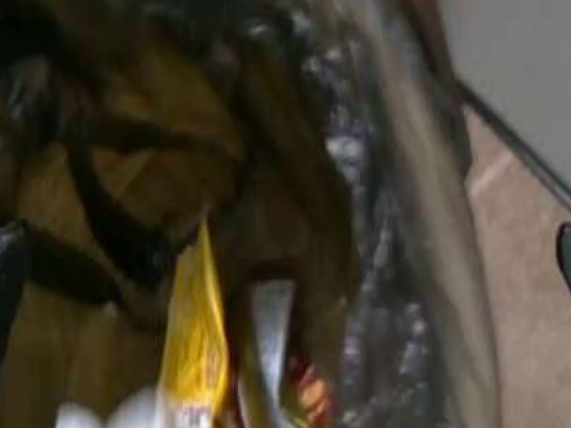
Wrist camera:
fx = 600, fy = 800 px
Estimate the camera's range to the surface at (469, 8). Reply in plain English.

The surface at (469, 8) sits 701 millimetres from the camera.

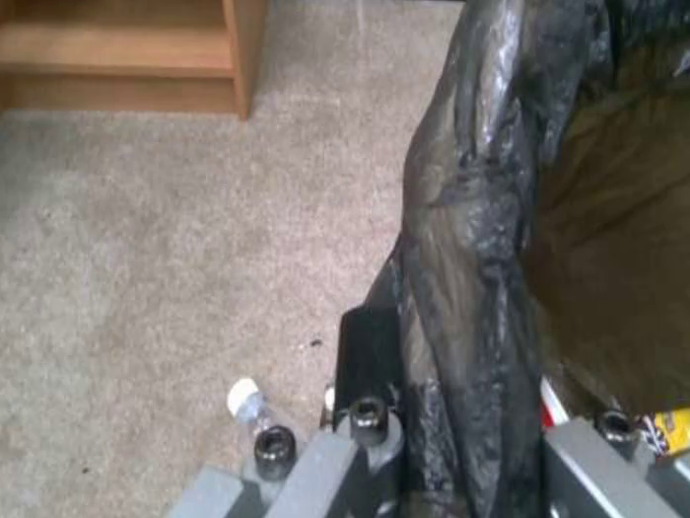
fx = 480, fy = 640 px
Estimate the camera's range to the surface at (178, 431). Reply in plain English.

The surface at (178, 431) sits 568 millimetres from the camera.

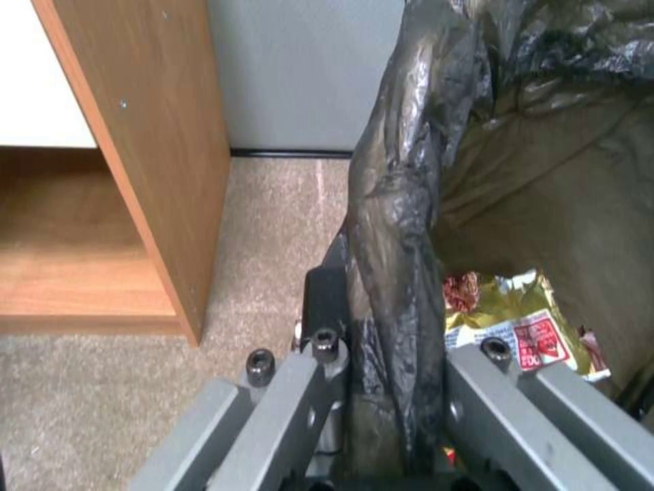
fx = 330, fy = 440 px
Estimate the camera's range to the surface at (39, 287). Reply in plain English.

The surface at (39, 287) sits 479 millimetres from the camera.

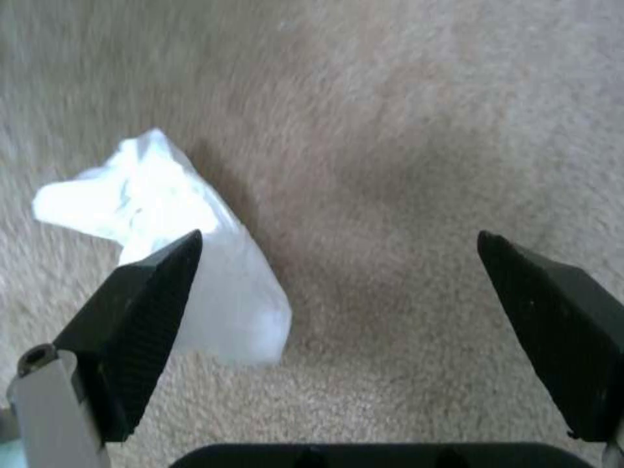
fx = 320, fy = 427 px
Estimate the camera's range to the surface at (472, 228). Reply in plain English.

The surface at (472, 228) sits 178 millimetres from the camera.

